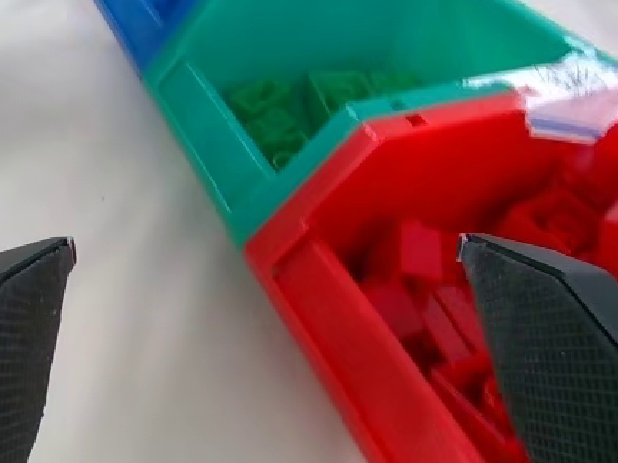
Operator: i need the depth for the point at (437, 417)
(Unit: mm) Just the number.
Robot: 160
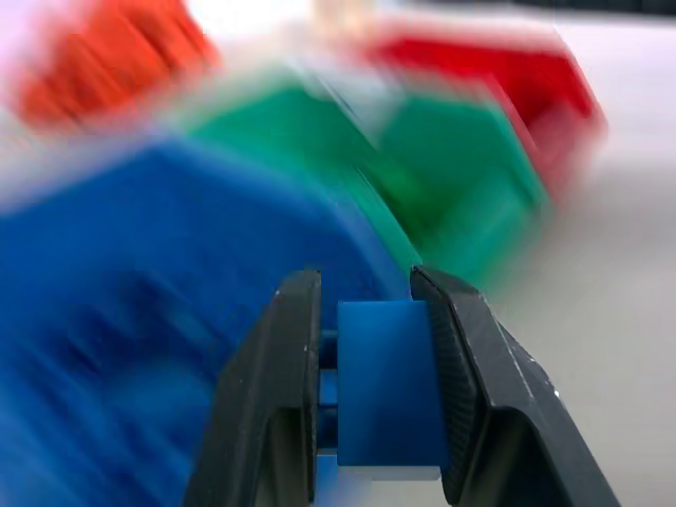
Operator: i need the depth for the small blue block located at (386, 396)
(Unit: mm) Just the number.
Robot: 72
